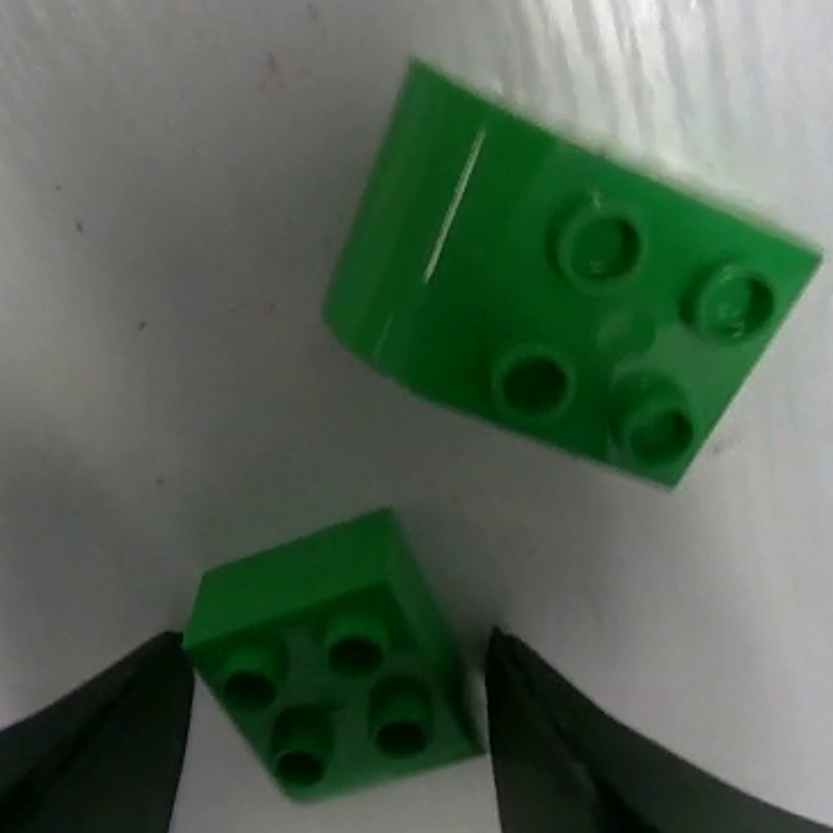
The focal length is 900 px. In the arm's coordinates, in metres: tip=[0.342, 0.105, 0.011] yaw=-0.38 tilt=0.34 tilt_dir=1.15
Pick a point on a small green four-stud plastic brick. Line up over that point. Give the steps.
Small green four-stud plastic brick: at (335, 678)
Where the gripper would land: (338, 653)
Gap right in the picture ≈ 0.001 m
Gap up in the picture ≈ 0.012 m, after correcting for the viewing angle (in raw pixels, the point is below the landing spot)
Picture right, in the arm's axes = (cos(yaw), sin(yaw)) = (cos(-0.38), sin(-0.38)) = (0.929, -0.371)
Picture up, in the arm's axes = (-sin(yaw), cos(yaw)) = (0.371, 0.929)
Move = gap right × picture right + gap up × picture up = 0.001 × (0.929, -0.371) + 0.012 × (0.371, 0.929) = (0.005, 0.011) m
Target = tip + move = (0.342, 0.105) + (0.005, 0.011) = (0.347, 0.116) m
Distance to move = √(0.005² + 0.011²) = 0.012 m
Lined up already (within 0.02 m)? 0.012 < 0.02, so yes
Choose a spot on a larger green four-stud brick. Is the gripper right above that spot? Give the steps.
Larger green four-stud brick: at (570, 278)
Where the gripper would land: (338, 653)
Gap right in the picture ≈ 0.026 m
Gap up in the picture ≈ 0.067 m
Picture right, in the arm's axes = (cos(yaw), sin(yaw)) = (cos(-0.38), sin(-0.38)) = (0.929, -0.371)
Picture up, in the arm's axes = (-sin(yaw), cos(yaw)) = (0.371, 0.929)
Move = gap right × picture right + gap up × picture up = 0.026 × (0.929, -0.371) + 0.067 × (0.371, 0.929) = (0.049, 0.053) m
Target = tip + move = (0.342, 0.105) + (0.049, 0.053) = (0.391, 0.158) m
Distance to move = √(0.049² + 0.053²) = 0.072 m
Lined up (within 0.02 m)? 0.072 ≥ 0.02, so no
